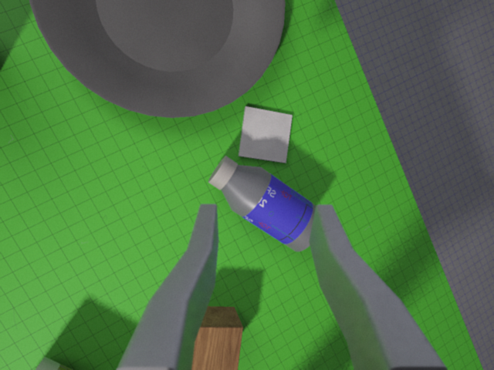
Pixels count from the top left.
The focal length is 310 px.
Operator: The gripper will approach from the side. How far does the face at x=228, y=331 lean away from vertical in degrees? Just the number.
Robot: 89
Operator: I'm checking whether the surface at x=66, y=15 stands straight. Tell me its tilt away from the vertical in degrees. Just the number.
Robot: 64
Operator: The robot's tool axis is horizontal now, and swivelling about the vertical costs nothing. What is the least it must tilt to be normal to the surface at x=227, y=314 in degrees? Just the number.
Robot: 0
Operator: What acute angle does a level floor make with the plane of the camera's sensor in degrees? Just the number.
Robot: 13
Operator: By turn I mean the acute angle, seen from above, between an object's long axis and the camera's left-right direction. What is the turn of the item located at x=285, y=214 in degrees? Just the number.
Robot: 34
